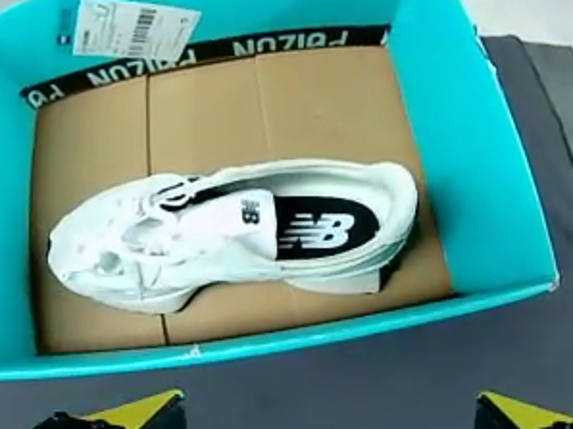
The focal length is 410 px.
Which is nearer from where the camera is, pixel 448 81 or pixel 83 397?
pixel 448 81

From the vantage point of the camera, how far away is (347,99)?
0.382 metres

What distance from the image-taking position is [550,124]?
15.32 inches

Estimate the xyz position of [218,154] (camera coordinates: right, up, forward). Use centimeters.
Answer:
(-6.4, 5.6, 37.0)

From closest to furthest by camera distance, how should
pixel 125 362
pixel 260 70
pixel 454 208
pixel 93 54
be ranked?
pixel 125 362
pixel 454 208
pixel 93 54
pixel 260 70

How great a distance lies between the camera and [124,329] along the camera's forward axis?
12.70 inches

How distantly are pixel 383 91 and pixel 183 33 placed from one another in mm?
202

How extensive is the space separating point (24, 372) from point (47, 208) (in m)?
0.224

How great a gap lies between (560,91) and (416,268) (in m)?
0.314

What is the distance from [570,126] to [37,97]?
608 mm

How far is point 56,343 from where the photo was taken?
318mm

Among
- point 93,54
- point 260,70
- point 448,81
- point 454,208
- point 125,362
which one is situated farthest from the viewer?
point 260,70

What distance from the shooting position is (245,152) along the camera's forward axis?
36.9cm

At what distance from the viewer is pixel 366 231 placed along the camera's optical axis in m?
0.294

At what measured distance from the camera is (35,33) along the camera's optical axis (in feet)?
0.935

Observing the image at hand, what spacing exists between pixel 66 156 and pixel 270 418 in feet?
1.048

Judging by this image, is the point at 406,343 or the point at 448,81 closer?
the point at 448,81

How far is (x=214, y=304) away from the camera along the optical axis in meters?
0.329

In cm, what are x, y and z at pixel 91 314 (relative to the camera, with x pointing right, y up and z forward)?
(-17.8, -8.5, 32.7)

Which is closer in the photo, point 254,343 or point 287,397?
point 254,343

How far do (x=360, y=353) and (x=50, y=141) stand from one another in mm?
375

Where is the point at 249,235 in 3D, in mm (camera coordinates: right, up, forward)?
(-24, -13, 256)

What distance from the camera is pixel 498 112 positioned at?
221 mm
